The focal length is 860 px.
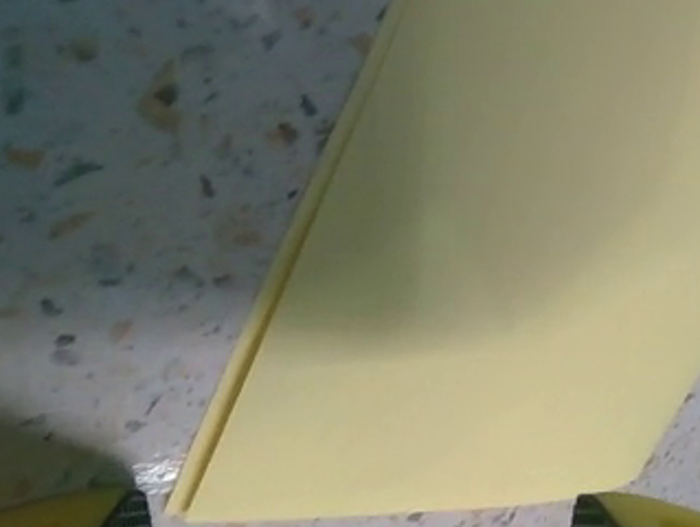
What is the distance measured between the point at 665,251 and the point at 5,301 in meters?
0.094

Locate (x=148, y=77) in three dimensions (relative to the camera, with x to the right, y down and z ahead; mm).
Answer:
(-16, -15, 68)

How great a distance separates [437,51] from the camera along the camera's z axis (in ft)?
0.273

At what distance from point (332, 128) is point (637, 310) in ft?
0.236

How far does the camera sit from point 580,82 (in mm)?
97

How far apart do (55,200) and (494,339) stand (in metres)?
0.065

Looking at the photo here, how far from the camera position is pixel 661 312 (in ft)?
0.449

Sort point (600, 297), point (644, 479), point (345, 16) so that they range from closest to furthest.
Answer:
point (345, 16), point (600, 297), point (644, 479)

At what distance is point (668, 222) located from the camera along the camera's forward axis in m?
0.123

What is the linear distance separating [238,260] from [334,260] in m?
0.012

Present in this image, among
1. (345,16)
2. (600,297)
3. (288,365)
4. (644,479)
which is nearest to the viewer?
(345,16)

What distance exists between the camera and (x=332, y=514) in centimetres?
11.7

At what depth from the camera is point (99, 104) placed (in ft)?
0.221

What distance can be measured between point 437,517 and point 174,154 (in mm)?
82

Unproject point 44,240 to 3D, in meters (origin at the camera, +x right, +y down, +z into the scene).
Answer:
(-0.025, -0.002, 0.071)

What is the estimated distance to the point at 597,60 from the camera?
96mm

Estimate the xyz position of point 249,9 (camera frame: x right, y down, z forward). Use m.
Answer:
(-0.008, -0.021, 0.070)

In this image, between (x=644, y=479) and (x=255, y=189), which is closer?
(x=255, y=189)

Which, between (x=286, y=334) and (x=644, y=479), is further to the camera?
(x=644, y=479)

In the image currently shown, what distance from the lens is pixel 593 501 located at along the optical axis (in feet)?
0.283

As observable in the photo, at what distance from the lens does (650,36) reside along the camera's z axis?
9.9cm

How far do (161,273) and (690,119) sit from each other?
7.4cm

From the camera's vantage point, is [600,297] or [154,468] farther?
[600,297]
